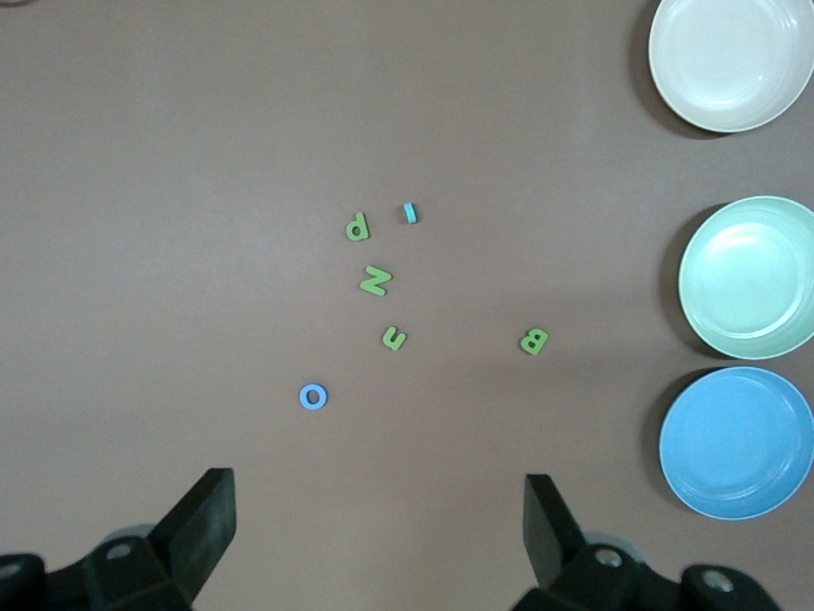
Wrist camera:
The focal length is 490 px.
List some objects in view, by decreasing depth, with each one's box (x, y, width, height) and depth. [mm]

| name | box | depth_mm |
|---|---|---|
| blue plate | [660, 367, 154, 154] | 623 |
| green letter | [520, 328, 28, 27] | 621 |
| blue letter | [299, 383, 29, 27] | 619 |
| green letter | [382, 326, 25, 25] | 617 |
| mint green plate | [679, 196, 135, 163] | 614 |
| green letter | [360, 266, 33, 31] | 609 |
| green letter | [346, 213, 23, 29] | 607 |
| white plate | [649, 0, 165, 132] | 595 |

